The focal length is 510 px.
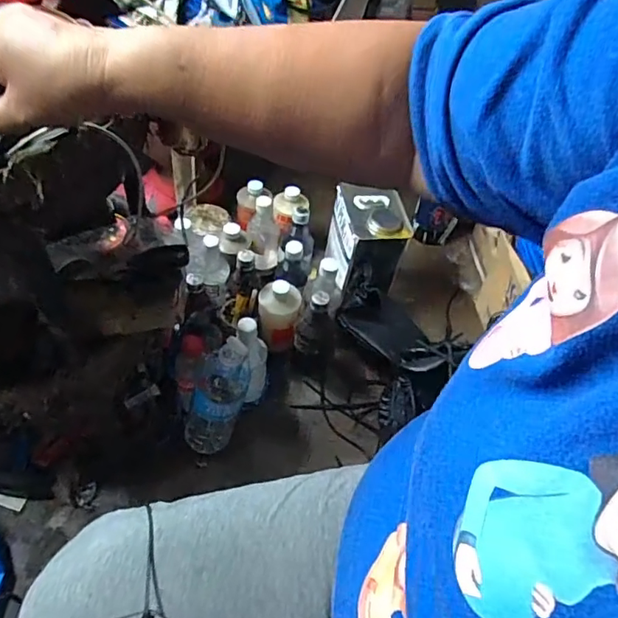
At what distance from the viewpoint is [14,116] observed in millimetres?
320

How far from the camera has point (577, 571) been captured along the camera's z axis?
0.532 feet

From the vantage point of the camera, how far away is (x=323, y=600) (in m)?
0.334

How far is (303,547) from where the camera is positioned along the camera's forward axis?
351mm

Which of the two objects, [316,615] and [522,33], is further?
[316,615]

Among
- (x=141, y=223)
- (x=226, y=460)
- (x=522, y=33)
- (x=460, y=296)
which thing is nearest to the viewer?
(x=522, y=33)

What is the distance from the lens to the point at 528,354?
204 mm

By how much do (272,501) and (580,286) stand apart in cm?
27.9

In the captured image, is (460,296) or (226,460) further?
(460,296)

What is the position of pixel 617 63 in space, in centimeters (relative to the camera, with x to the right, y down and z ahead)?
(11.1, -8.9, 19.4)

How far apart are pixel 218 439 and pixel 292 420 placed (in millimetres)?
136

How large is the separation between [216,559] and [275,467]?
509mm

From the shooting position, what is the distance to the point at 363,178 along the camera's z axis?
1.161 feet

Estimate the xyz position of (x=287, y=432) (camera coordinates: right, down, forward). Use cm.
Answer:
(-3.8, 21.3, 87.9)

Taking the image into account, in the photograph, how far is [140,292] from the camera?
59.8 centimetres

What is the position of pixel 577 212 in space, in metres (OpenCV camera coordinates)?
(0.094, -0.034, 0.187)

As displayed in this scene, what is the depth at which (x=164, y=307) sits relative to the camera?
1.983 feet

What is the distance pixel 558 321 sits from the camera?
187 mm

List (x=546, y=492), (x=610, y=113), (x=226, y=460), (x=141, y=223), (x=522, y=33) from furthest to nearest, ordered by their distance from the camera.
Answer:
(x=226, y=460) > (x=141, y=223) > (x=522, y=33) > (x=610, y=113) > (x=546, y=492)

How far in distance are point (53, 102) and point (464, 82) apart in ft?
0.799

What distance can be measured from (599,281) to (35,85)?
0.321 meters

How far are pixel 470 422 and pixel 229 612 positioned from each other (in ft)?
0.720

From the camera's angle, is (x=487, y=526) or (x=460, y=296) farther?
(x=460, y=296)
